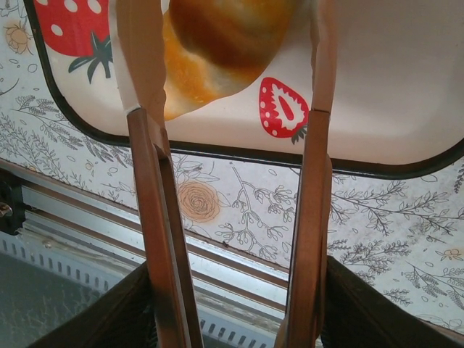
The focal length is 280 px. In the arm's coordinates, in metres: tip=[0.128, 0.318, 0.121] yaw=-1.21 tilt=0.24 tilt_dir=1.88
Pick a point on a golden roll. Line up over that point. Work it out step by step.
Golden roll: at (225, 43)
Spot straight below the gripper: (273, 160)
Error right in the image: about -0.023 m
Error up in the image: about 0.069 m
Image right, in the arm's axes = (cos(yaw), sin(yaw)) = (cos(-1.21), sin(-1.21)) = (0.353, -0.936)
Image up, in the arm's axes = (-sin(yaw), cos(yaw)) = (0.936, 0.353)
Move = error right * image right + error up * image up = -0.023 * (0.353, -0.936) + 0.069 * (0.936, 0.353) = (0.056, 0.046) m
Target = tip + move = (0.128, 0.318) + (0.056, 0.046) = (0.184, 0.364) m
Length of the move = sqrt(0.056^2 + 0.046^2) = 0.072 m
Lined up before the move (within 0.02 m)? 0.072 >= 0.02, so no
